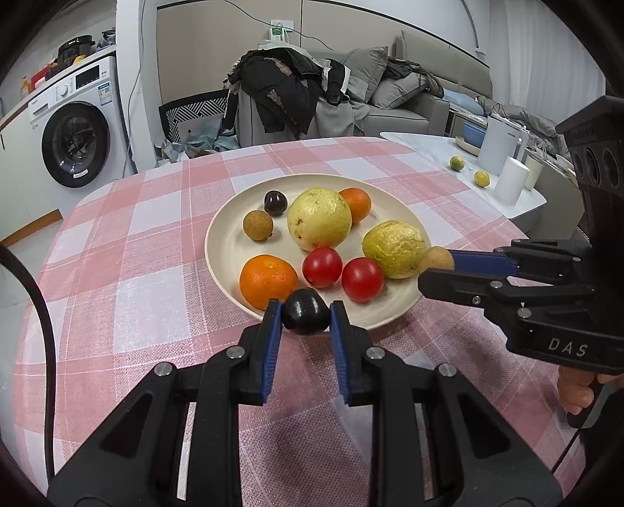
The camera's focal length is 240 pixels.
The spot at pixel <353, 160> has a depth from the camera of 37.7 cm.
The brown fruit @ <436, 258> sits 13.2 cm from the camera.
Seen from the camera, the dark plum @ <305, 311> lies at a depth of 11.1 cm.
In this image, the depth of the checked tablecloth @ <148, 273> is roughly 18.8 cm.
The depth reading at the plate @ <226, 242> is 20.8 cm.
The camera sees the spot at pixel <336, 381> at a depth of 13.3 cm.
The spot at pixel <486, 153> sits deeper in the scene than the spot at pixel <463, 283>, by 55.8 cm.
